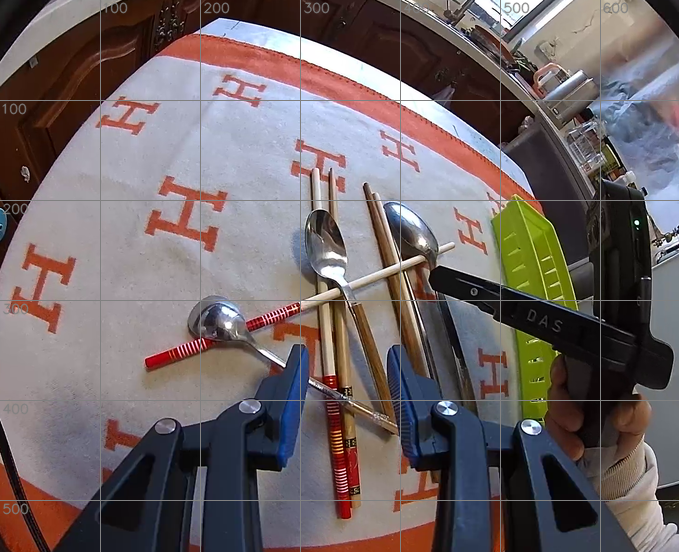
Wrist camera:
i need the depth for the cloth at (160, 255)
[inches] 5.4 in
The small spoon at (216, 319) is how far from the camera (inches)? 5.3 in
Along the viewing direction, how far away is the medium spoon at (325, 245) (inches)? 6.7 in
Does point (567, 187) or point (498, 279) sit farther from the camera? Point (567, 187)
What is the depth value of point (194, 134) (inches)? 6.9 in
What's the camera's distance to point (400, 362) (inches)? 4.1 in
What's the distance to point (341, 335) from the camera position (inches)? 6.5 in
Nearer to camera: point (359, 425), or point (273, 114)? Point (359, 425)
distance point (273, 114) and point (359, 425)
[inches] 9.8 in
